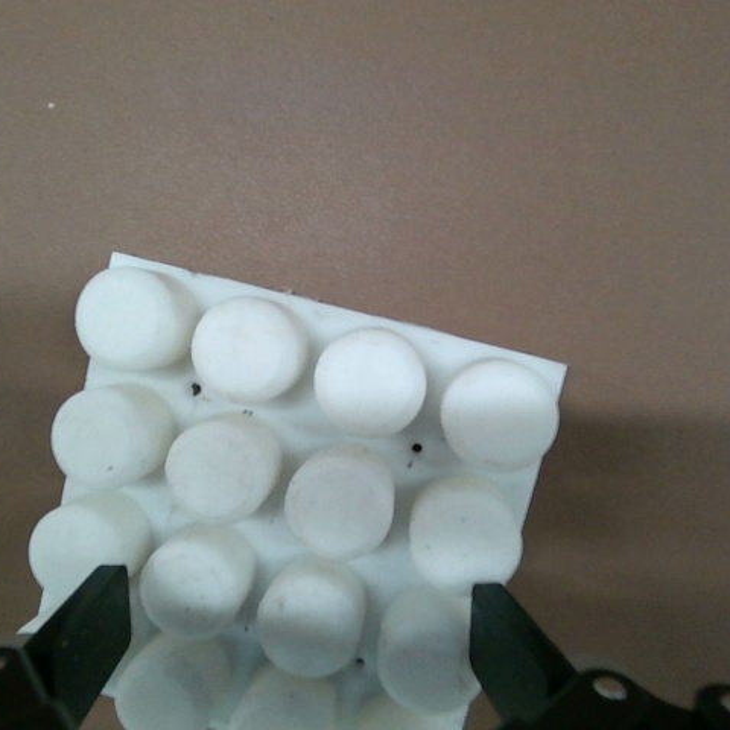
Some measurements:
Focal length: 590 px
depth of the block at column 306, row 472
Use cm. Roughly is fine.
The camera is 15 cm from the block at column 306, row 472.
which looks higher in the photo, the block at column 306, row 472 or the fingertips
The block at column 306, row 472 is higher in the photo.
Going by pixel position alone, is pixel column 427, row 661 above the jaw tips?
No.
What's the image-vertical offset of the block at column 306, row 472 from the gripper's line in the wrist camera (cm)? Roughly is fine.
4 cm up in the tool frame.
